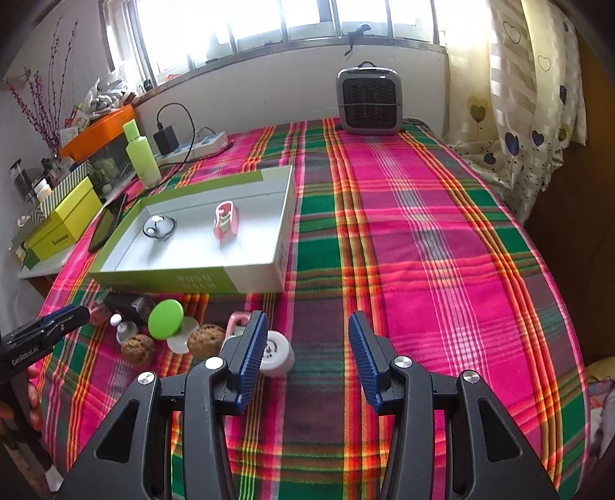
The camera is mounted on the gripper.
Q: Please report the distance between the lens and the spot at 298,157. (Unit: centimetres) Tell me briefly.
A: About 35.1 cm from the camera.
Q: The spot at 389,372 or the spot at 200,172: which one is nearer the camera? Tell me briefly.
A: The spot at 389,372, it seems.
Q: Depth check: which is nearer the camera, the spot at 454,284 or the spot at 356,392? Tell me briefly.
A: Looks like the spot at 356,392.
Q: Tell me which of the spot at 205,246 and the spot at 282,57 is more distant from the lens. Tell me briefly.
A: That's the spot at 282,57.
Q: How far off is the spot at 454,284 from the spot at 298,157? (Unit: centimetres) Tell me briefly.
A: It's about 29.2 cm.
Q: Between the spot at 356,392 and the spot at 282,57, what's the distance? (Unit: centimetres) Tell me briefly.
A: The distance is about 68.8 cm.
